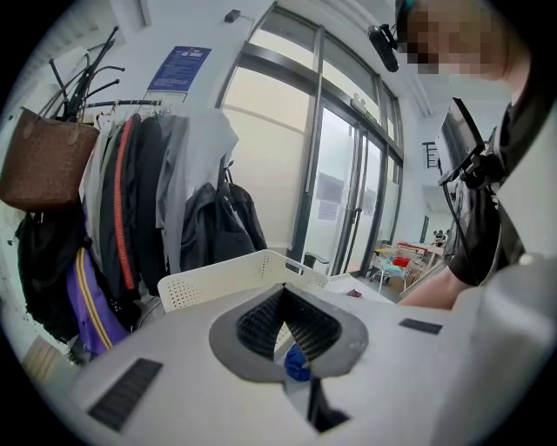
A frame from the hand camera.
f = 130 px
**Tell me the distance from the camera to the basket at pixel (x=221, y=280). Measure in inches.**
About 13.0 inches

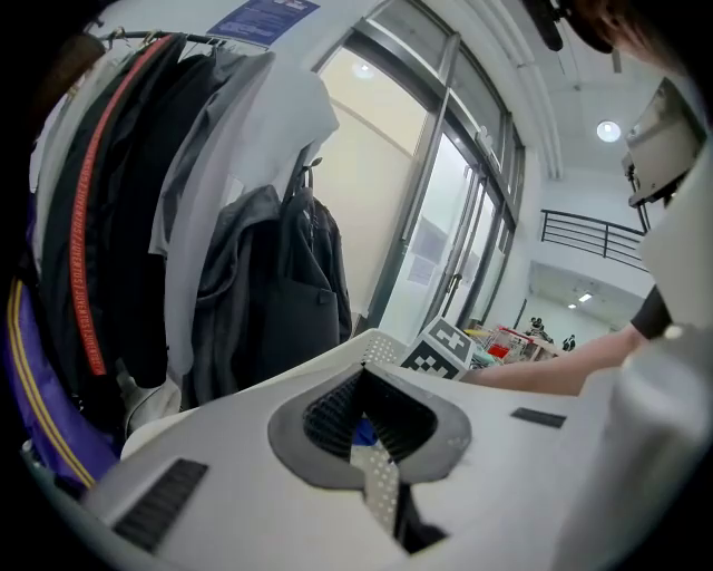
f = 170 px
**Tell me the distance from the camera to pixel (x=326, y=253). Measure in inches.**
About 18.3 inches

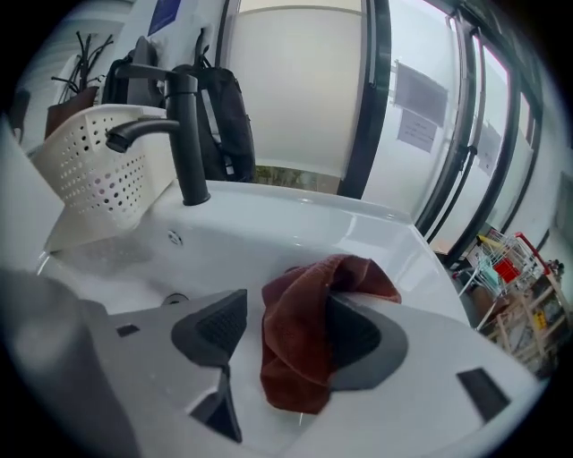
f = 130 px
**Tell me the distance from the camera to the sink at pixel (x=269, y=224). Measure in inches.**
About 6.2 inches

